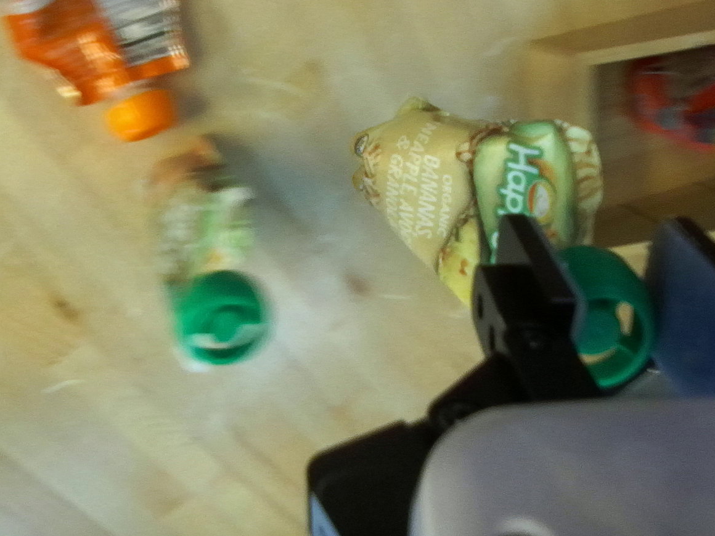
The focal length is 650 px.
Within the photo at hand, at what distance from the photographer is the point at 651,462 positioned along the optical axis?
82mm

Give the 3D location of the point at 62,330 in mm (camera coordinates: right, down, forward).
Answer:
(-170, 36, 369)

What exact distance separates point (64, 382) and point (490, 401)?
335mm

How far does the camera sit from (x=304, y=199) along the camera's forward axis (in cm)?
38.2

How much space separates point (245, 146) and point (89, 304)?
0.418ft

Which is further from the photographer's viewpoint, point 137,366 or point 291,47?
point 137,366

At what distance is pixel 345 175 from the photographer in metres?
0.38

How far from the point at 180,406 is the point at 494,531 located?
36.9 centimetres

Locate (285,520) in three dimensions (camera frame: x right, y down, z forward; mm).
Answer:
(-54, 188, 485)

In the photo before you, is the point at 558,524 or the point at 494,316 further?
the point at 494,316

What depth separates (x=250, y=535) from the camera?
48.0 centimetres

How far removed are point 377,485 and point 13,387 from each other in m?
0.34

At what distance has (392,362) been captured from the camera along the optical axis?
0.46 meters

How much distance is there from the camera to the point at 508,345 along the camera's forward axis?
124mm

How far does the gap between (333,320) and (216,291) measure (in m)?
0.21

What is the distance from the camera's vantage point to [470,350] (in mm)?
473

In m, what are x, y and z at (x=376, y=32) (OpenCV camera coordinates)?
(0.010, -0.130, 0.353)

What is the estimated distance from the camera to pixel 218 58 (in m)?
0.33

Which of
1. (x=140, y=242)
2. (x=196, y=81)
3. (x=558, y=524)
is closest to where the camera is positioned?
(x=558, y=524)

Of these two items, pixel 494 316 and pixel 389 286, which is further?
pixel 389 286

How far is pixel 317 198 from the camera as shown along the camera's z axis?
1.261ft

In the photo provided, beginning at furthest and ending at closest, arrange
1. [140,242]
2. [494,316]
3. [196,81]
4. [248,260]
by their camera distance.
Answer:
[248,260] → [140,242] → [196,81] → [494,316]

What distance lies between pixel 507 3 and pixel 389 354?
236 mm
